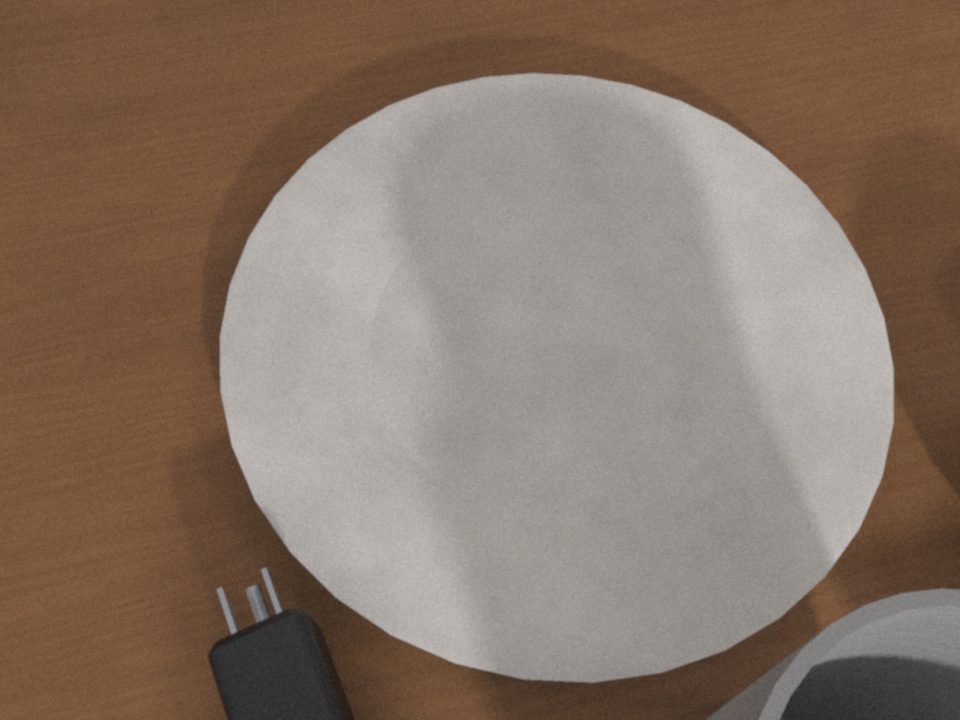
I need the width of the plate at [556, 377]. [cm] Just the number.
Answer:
22
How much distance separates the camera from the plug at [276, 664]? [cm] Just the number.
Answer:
22
